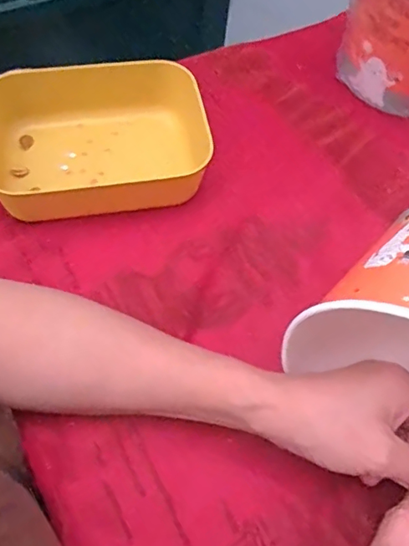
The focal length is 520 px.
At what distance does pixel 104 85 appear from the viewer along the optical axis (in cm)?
48.4

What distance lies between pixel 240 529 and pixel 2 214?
311 mm

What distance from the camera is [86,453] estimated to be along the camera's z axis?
0.362m

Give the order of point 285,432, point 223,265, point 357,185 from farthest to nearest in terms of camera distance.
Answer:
point 357,185
point 223,265
point 285,432

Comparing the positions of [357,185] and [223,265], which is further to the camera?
[357,185]

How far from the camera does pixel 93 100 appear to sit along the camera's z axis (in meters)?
0.494

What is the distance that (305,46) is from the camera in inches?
23.36

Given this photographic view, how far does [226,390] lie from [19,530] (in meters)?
0.137

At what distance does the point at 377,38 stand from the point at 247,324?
30.6cm

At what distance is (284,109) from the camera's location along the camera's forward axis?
528 millimetres

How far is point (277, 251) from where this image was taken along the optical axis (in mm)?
455

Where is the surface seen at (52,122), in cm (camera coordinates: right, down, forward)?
(-15.0, -15.0, 49.5)

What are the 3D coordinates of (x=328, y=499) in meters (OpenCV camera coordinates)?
(0.082, 0.150, 0.365)

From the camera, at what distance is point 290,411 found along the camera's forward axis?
0.320 metres

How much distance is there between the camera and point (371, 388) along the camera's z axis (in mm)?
323

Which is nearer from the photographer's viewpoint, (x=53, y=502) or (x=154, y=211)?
(x=53, y=502)

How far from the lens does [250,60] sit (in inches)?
22.04

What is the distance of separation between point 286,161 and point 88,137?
0.635ft

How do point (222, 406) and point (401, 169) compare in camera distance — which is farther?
point (401, 169)

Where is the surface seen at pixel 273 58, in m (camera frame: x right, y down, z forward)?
(0.077, -0.241, 0.568)

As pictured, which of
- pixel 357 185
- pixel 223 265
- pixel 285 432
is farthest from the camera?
pixel 357 185

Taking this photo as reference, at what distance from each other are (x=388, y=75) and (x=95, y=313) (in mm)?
375

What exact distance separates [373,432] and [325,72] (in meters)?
0.411
